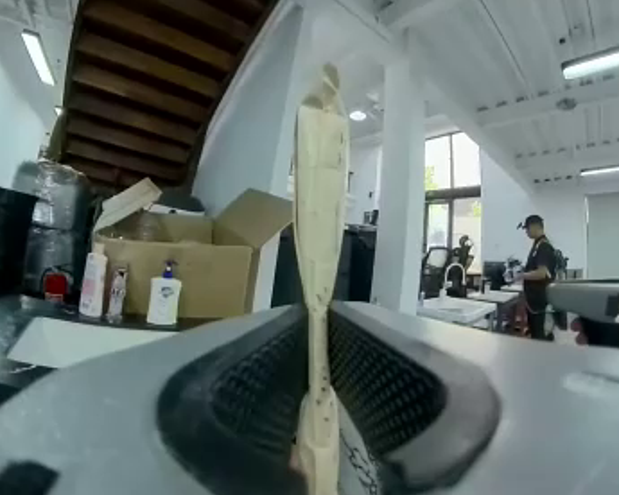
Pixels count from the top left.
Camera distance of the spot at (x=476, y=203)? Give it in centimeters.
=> 547 cm.
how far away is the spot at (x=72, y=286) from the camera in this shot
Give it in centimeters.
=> 142 cm.
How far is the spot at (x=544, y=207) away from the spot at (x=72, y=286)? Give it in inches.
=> 282 in.
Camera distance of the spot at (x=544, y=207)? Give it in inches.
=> 181 in.
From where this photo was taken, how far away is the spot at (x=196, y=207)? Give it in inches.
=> 69 in.
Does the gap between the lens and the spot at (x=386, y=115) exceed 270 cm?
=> No.
